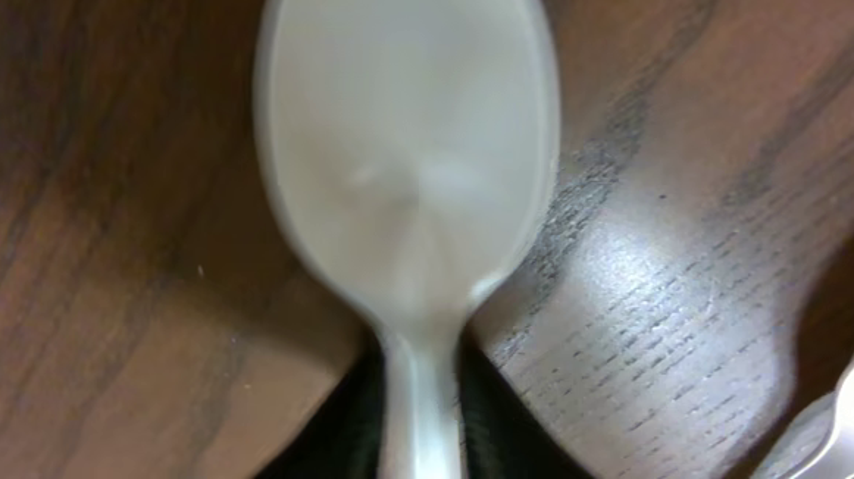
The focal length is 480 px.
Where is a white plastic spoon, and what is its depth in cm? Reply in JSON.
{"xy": [407, 99], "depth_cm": 6.9}
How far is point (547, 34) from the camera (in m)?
0.066
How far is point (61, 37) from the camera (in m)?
0.067
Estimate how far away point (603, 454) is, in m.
0.107
